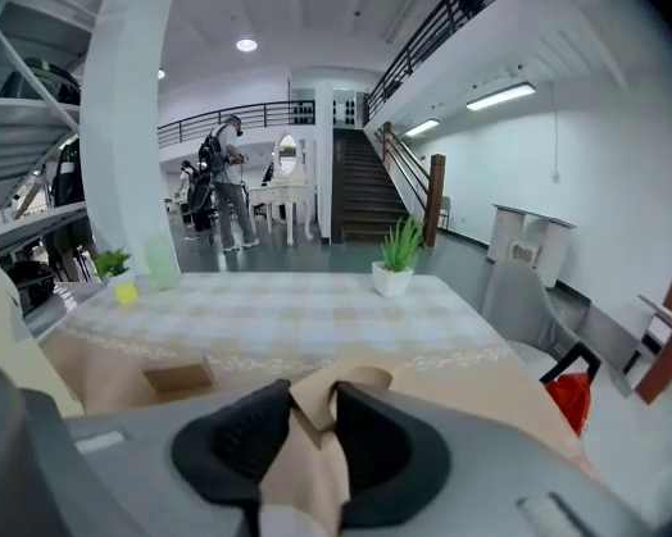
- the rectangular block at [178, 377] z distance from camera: 12 cm
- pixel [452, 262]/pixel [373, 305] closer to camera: pixel [373, 305]
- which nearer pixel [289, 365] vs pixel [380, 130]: pixel [289, 365]
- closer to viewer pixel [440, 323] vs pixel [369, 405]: pixel [369, 405]
